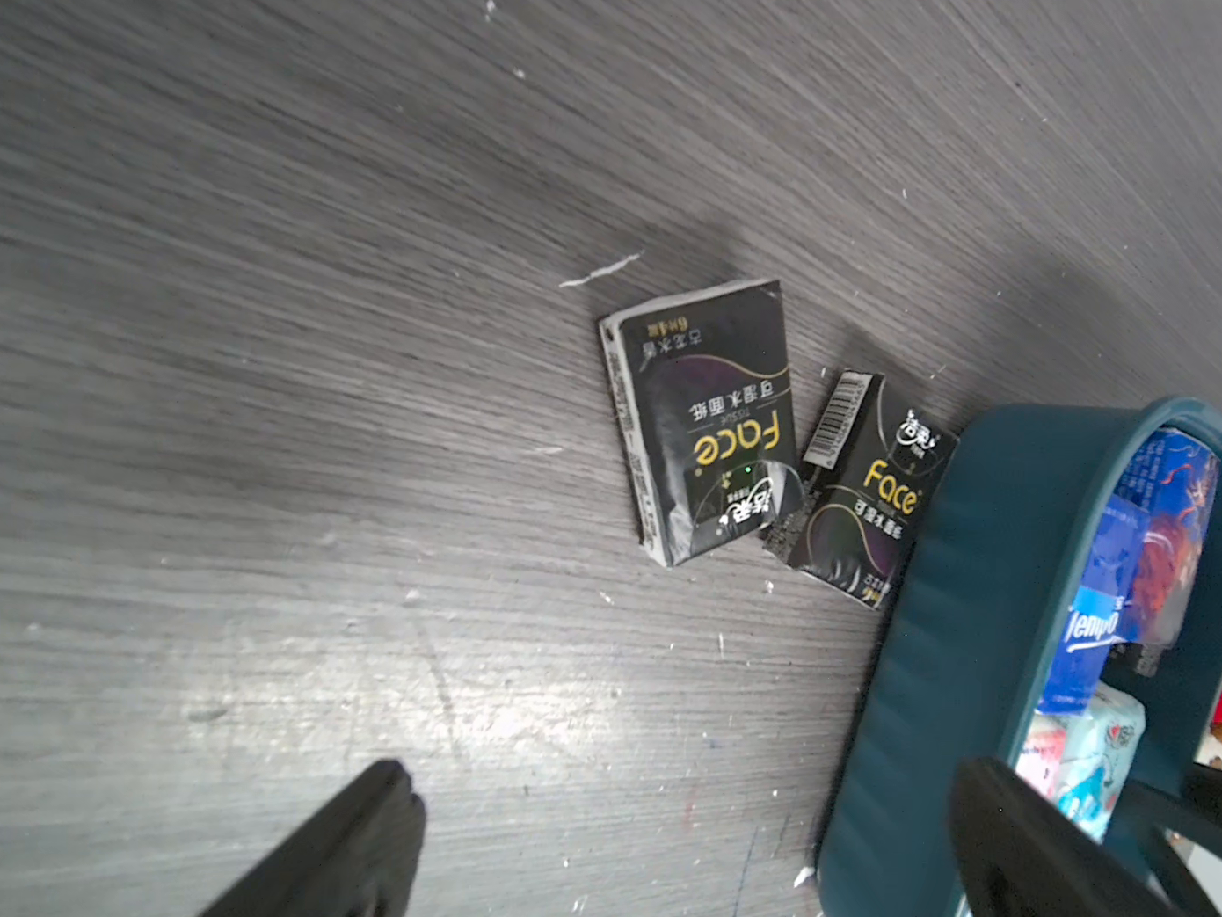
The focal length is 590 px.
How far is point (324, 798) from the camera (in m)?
0.144
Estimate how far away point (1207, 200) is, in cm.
30.5
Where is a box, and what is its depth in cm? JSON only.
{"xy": [977, 593], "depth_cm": 19.9}
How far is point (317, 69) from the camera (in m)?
0.115
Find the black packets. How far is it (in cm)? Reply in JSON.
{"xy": [704, 421], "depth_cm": 15.0}
